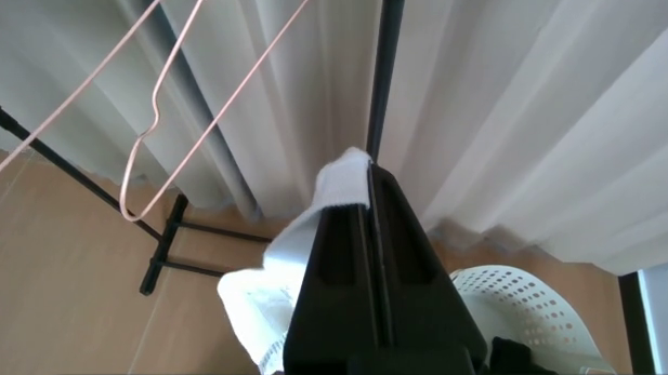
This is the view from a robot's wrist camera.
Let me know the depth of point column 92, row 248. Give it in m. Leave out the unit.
1.386
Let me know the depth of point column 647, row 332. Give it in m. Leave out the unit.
1.152
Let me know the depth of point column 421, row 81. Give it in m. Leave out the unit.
0.712
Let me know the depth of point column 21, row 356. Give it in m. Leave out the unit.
1.204
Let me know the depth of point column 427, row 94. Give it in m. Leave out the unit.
0.753
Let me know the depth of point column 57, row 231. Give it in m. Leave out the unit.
1.416
